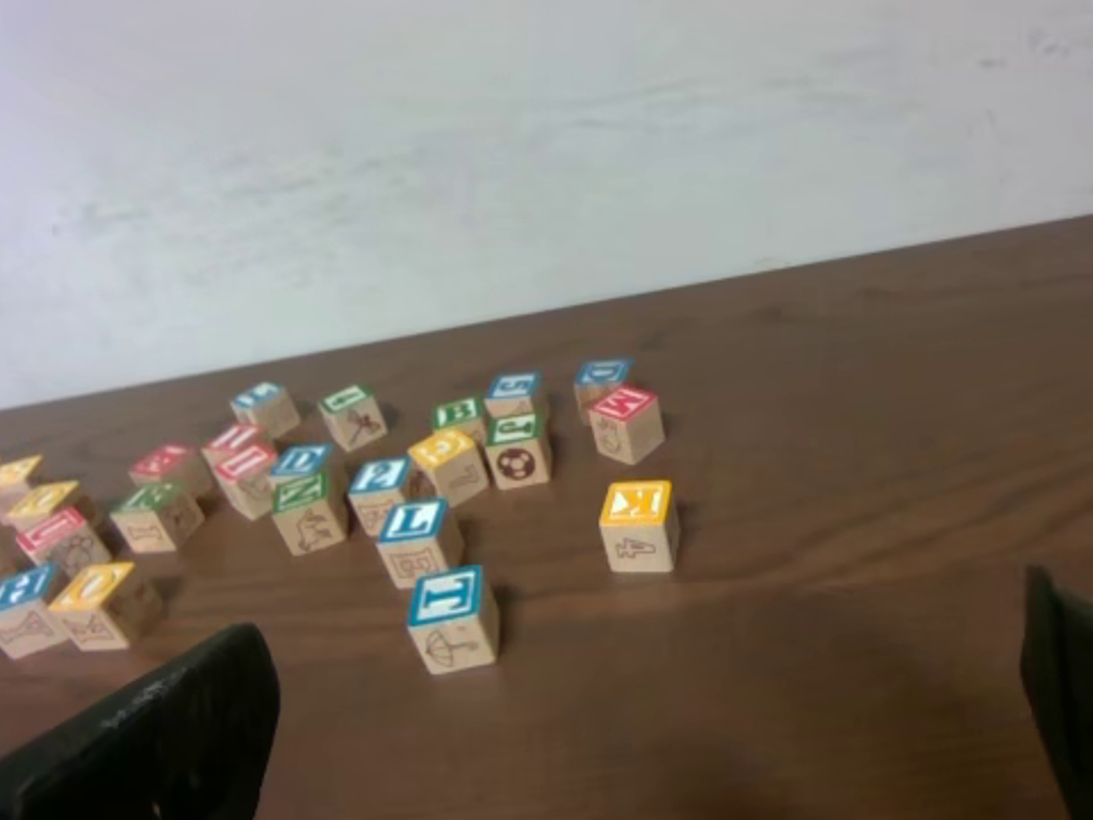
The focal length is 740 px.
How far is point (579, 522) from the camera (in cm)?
38.4
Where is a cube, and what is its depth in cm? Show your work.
Location: (420, 538)
Edges: (380, 556), (457, 521)
Span in pixels = √((457 - 380)² + (556 - 521)²) = 85 px
Actual span ≈ 3.9 cm
Depth = focal length × actual span / span in pixels = 740 × 3.9 / 85 = 34.0 cm
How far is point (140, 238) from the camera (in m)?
0.59
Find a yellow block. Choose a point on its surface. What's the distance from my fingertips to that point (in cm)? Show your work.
Where the fingertips would meet: pixel (626, 678), depth ≈ 9.5 cm
Yellow block: pixel (638, 499), depth ≈ 34.1 cm
Ahead = object depth - fingertip depth = 34.1 - 9.5 = 24.6 cm
Right of the fingertips ≈ 0.5 cm
Down from the fingertips ≈ 0.8 cm
Straight-line distance = √(ahead² + right² + down²) = √(24.6² + 0.5² + 0.8²) = 24.6 cm
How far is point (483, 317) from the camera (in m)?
0.63
